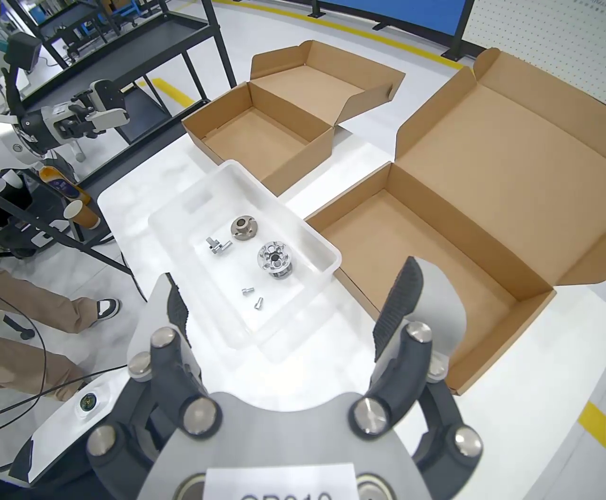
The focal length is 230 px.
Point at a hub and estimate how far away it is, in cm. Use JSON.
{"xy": [244, 228], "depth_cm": 44.8}
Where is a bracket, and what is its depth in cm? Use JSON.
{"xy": [218, 246], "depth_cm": 44.5}
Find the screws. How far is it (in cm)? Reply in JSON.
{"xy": [259, 304], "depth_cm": 39.9}
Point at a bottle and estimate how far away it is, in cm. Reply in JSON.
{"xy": [61, 183], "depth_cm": 65.5}
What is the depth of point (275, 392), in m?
0.345
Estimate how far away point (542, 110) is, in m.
0.315
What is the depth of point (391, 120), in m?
1.312
